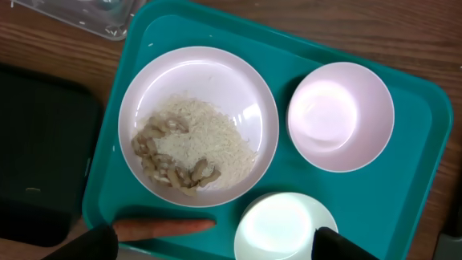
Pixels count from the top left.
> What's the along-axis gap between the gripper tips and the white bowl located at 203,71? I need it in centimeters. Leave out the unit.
24.6
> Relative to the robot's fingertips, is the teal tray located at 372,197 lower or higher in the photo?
higher
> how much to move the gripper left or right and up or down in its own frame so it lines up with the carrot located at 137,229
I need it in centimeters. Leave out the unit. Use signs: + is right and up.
[-9.0, -14.7]
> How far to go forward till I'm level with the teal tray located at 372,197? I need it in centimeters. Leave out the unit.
20.5
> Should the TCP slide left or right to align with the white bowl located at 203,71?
left
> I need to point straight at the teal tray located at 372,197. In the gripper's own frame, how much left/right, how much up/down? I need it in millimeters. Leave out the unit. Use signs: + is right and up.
[206, -138]
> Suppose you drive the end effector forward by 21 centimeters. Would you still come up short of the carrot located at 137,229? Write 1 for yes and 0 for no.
0
